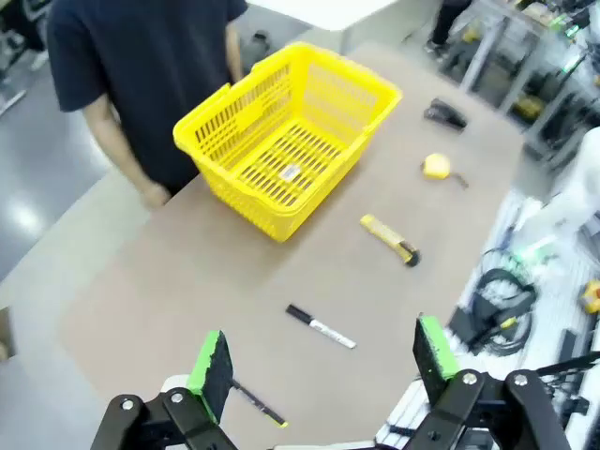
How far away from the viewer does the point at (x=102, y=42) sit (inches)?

Roughly 18.7 inches from the viewpoint.

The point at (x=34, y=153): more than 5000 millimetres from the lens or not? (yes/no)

No.

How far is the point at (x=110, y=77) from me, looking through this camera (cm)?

Looks like 55.8 centimetres.

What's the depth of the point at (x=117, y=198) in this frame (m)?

Its depth is about 1.662 metres.

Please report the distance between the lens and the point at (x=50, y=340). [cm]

Roughly 128.2 centimetres.

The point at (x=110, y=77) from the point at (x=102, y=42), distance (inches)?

Estimated: 3.6 inches.

